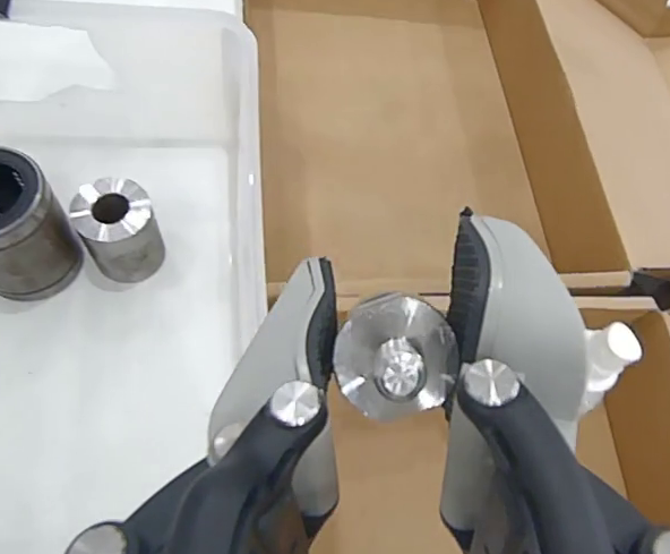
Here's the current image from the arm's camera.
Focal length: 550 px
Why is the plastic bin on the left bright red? It isn't red; it's whitish and translucent.
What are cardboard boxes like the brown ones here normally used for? Packing, storing or shipping items.
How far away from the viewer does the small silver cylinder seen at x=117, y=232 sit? 11.4 inches.
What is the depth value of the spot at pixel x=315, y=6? 17.4 inches.
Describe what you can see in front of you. My two gripper fingers are holding a shiny, round metal part above open brown cardboard boxes. To the left is a whitish plastic bin with two hollow metal cylinders in it, one with a dark inner ring. A small white object is partly visible behind the right finger.
